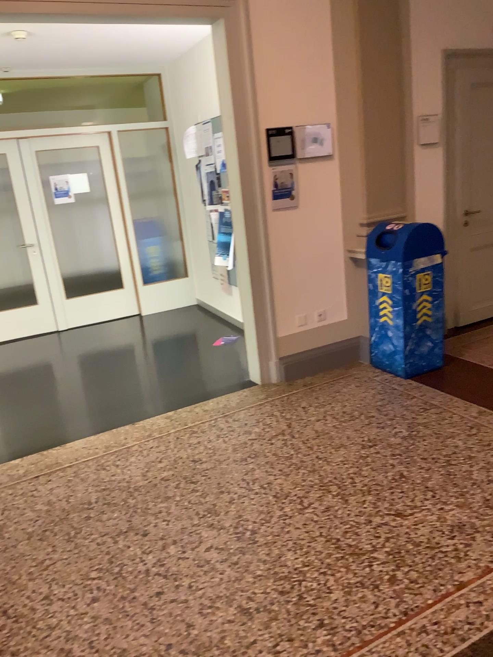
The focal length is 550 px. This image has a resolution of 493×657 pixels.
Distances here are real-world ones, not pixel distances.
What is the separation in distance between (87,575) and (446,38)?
4.39 meters

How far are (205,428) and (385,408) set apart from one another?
1.15 meters

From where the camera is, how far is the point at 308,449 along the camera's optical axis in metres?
3.08

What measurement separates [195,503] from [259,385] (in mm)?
1443

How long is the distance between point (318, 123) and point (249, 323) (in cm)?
150

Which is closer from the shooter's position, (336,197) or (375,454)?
(375,454)

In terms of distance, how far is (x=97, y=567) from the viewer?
231cm

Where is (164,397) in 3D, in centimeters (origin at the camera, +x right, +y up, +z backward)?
(-60, -56, -402)

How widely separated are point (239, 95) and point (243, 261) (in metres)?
1.09

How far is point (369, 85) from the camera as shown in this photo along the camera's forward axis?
393cm

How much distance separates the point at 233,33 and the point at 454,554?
318 centimetres

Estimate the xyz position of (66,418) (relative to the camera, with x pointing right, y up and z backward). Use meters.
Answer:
(-1.26, -0.68, -3.84)

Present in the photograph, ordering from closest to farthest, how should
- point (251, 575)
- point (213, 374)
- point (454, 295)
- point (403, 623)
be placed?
point (403, 623)
point (251, 575)
point (213, 374)
point (454, 295)

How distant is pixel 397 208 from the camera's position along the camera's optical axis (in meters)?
4.36

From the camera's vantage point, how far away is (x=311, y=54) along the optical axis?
3730 millimetres

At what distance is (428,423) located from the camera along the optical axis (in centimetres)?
322

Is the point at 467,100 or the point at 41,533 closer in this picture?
the point at 41,533

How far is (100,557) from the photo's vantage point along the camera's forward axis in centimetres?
237

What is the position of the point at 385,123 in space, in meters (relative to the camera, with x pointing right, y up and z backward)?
(1.04, 1.48, -4.08)

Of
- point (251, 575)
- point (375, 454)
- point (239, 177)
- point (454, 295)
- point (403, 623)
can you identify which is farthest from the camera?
point (454, 295)

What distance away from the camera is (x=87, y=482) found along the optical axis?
2969 mm

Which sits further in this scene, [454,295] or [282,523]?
[454,295]

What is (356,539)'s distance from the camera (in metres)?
2.31
